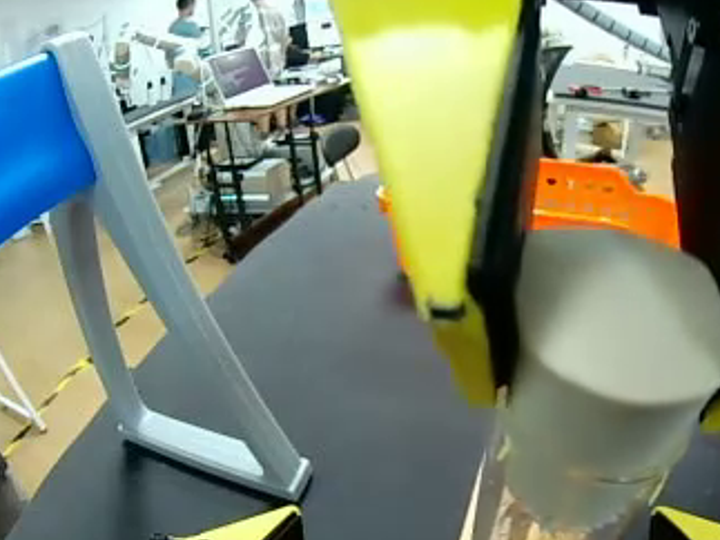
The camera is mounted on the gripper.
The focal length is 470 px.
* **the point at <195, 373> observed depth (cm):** 38
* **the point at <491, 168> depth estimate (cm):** 7
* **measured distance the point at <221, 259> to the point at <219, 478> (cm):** 216
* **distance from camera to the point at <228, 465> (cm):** 28
